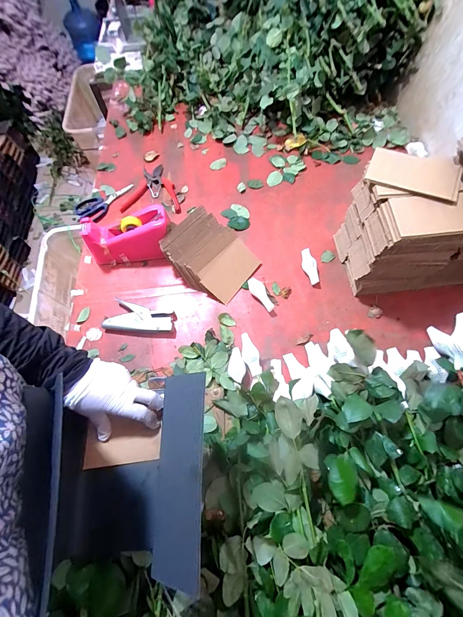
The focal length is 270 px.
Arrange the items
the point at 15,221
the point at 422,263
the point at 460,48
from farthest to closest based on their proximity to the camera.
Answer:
the point at 15,221 > the point at 460,48 > the point at 422,263

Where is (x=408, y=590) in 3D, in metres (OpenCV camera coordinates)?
(0.228, 0.362, 0.347)

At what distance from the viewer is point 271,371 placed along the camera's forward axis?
53.1 centimetres

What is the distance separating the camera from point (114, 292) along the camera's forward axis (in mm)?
642

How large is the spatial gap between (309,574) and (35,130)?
2.567 m

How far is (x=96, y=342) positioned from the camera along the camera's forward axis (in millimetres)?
594

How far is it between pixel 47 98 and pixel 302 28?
2007 mm

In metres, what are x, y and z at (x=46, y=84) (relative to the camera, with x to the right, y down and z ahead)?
(-1.263, -1.531, 1.848)

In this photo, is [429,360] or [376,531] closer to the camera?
[376,531]

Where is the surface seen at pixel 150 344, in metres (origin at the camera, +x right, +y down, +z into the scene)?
(-0.175, 0.078, 0.584)

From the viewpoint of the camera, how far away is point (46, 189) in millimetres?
1805

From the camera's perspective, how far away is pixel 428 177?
448mm

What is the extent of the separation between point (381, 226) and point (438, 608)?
527 millimetres

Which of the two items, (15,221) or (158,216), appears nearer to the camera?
(158,216)

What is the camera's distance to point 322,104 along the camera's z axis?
0.812 m

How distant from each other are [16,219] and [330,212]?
180.5 cm

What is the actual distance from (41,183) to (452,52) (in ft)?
7.095

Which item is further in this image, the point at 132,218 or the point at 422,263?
the point at 132,218

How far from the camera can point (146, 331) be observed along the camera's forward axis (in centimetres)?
59.5

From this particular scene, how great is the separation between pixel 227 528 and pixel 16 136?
2.265 metres

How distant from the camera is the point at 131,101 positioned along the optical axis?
0.857 m

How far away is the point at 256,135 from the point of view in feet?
2.700

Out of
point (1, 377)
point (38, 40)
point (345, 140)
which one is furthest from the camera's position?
point (38, 40)
